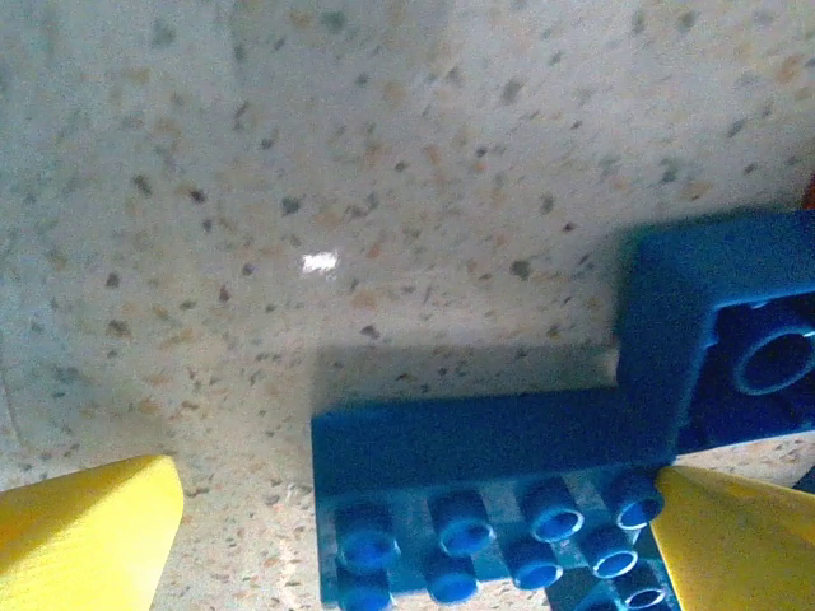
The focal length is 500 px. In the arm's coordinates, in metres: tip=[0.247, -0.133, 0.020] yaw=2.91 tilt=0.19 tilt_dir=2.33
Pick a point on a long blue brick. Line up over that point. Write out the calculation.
Long blue brick: pixel (484, 439)
Where the gripper would land: (414, 486)
Offset right in the picture ~ 0.013 m
Offset up in the picture ~ 0.011 m
Picture right, in the arm's axes = (cos(yaw), sin(yaw)) = (cos(2.91), sin(2.91)) = (-0.973, 0.230)
Picture up, in the arm's axes = (-sin(yaw), cos(yaw)) = (-0.230, -0.973)
Move = offset right * picture right + offset up * picture up = 0.013 * (-0.973, 0.230) + 0.011 * (-0.230, -0.973) = (-0.015, -0.008) m
New position = tip + move = (0.247, -0.133) + (-0.015, -0.008) = (0.232, -0.141) m
Length of the move = sqrt((-0.015)**2 + (-0.008)**2) = 0.017 m
Already lined up (within 0.02 m)? 0.017 < 0.02, so yes
